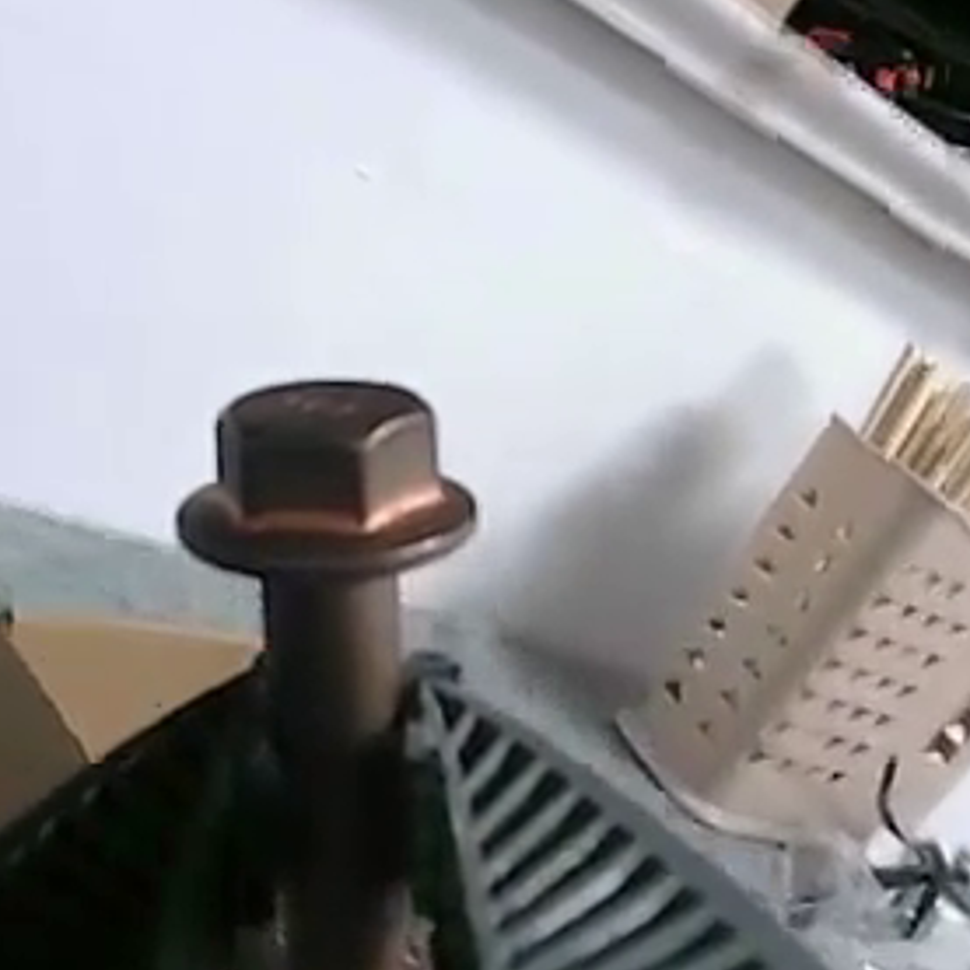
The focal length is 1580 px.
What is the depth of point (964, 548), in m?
0.601
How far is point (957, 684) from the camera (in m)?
0.643
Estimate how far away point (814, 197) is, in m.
0.632
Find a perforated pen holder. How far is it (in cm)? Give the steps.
Location: (880, 632)
Edges: (744, 831), (967, 516)
Size in the image = √((967 − 744)² + (831 − 516)²) = 386 px
Physical size ≈ 15.1 cm
Distance = focal length × physical size / size in the image = 1580 × 15.1 / 386 = 61.8 cm
